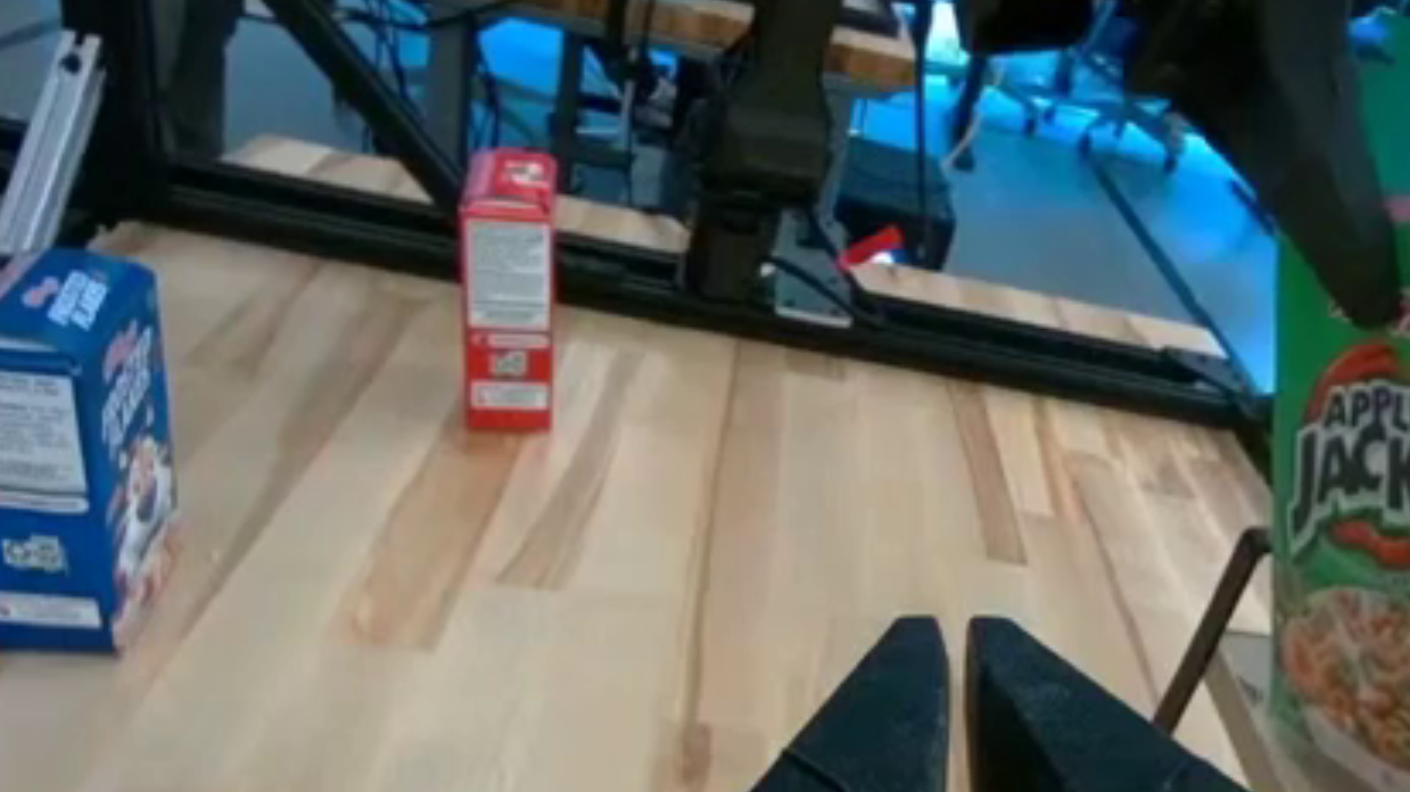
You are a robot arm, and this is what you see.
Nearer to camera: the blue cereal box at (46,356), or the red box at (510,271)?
The blue cereal box.

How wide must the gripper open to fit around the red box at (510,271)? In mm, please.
Probably around 41 mm.

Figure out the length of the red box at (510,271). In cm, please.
Roughly 13.4 cm at its longest.

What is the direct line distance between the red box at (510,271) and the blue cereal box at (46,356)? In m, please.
Straight line: 0.214 m.

